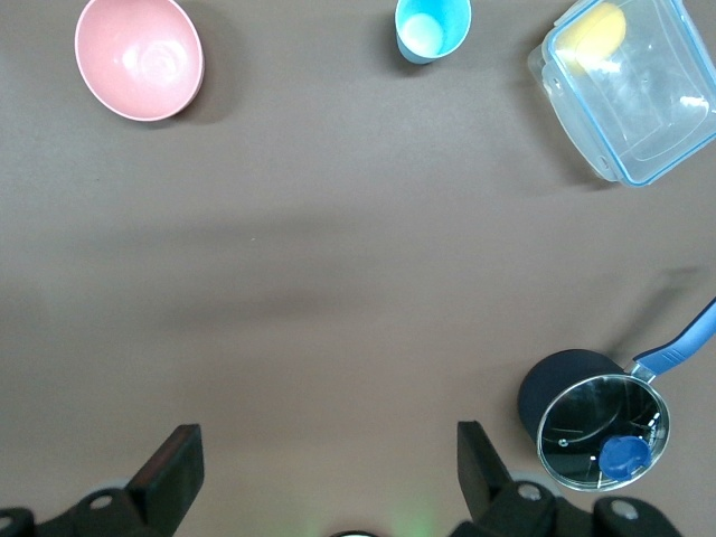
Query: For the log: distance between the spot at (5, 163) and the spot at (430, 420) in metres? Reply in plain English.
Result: Straight-line distance, the spot at (5, 163) to the spot at (430, 420): 0.660 m.
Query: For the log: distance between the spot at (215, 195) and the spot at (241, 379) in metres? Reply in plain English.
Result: Straight-line distance, the spot at (215, 195) to the spot at (241, 379): 0.260 m.
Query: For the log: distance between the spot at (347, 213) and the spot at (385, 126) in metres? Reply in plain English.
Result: Straight-line distance, the spot at (347, 213) to the spot at (385, 126): 0.117 m.
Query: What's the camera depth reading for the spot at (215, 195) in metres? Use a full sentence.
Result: In camera coordinates, the spot at (215, 195) has a depth of 0.552 m.
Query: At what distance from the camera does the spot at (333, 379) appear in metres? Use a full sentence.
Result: The camera's distance to the spot at (333, 379) comes out to 0.617 m.
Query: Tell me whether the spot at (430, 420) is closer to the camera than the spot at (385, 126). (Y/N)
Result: N
